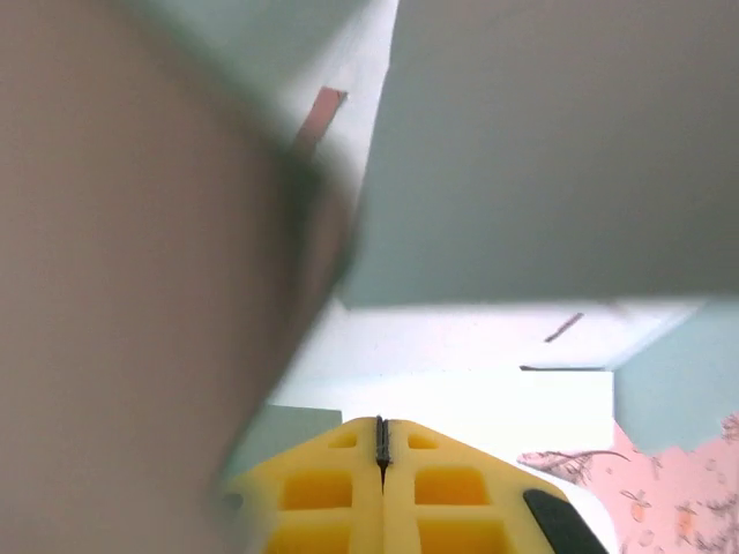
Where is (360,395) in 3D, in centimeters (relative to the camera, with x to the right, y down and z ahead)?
(-0.5, 4.3, 16.6)

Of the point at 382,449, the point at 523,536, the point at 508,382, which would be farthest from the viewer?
the point at 508,382

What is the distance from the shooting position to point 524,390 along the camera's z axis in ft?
0.68

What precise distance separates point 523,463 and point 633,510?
0.07 m

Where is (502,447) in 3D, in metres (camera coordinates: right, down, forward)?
(0.055, 0.072, 0.191)

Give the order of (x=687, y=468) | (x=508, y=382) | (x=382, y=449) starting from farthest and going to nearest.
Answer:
(x=687, y=468), (x=508, y=382), (x=382, y=449)

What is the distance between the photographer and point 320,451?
76mm

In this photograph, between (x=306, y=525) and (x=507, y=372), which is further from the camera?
(x=507, y=372)

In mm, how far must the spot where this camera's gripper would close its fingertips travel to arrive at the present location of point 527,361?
135

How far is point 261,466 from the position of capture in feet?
0.23

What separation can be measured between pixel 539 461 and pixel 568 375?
4.7 centimetres

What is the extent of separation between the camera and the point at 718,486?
258 millimetres

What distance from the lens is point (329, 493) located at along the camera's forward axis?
71 millimetres

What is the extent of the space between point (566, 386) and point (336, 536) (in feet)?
0.64

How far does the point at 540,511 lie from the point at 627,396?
205 millimetres

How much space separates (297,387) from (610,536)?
0.546ft

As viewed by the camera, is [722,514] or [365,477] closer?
[365,477]

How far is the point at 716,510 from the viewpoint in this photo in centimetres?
25.0

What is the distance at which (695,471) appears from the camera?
0.825 ft

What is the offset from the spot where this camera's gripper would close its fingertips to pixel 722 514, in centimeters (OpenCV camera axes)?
(19.5, 9.9, 15.8)

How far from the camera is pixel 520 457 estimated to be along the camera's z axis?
7.64 inches

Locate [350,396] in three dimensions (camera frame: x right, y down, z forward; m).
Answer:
(-0.008, 0.043, 0.164)

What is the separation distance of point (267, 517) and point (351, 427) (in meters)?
0.03

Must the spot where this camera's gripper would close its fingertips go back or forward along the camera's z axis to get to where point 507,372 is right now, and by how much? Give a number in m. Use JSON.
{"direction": "forward", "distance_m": 0.111}

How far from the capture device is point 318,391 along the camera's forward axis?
159 mm

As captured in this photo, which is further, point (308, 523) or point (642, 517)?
point (642, 517)
